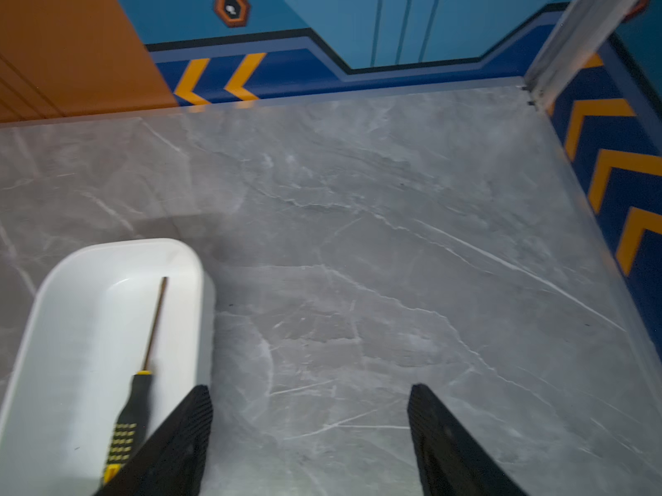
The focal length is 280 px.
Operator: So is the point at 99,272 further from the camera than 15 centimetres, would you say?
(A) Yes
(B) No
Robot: A
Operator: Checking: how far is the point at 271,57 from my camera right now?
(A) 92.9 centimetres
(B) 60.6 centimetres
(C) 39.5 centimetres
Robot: C
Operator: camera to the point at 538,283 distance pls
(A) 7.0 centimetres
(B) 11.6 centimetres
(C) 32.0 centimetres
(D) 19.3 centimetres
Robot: C
